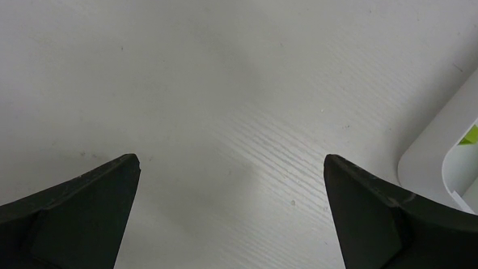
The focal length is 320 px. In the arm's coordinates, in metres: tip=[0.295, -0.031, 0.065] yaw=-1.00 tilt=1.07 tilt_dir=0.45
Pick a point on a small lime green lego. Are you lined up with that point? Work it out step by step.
Small lime green lego: pixel (473, 138)
Where the gripper would land if it went straight down: (219, 166)
Error right in the picture ≈ 0.185 m
Error up in the picture ≈ 0.019 m
Picture right, in the arm's axes = (cos(yaw), sin(yaw)) = (cos(-1.00), sin(-1.00)) = (0.540, -0.841)
Picture up, in the arm's axes = (-sin(yaw), cos(yaw)) = (0.841, 0.540)
Move = error right * picture right + error up * picture up = 0.185 * (0.540, -0.841) + 0.019 * (0.841, 0.540) = (0.116, -0.145) m
Target = tip + move = (0.295, -0.031) + (0.116, -0.145) = (0.411, -0.176) m
Distance to move = sqrt(0.116^2 + (-0.145)^2) = 0.186 m
Lined up (within 0.02 m)? 0.186 >= 0.02, so no
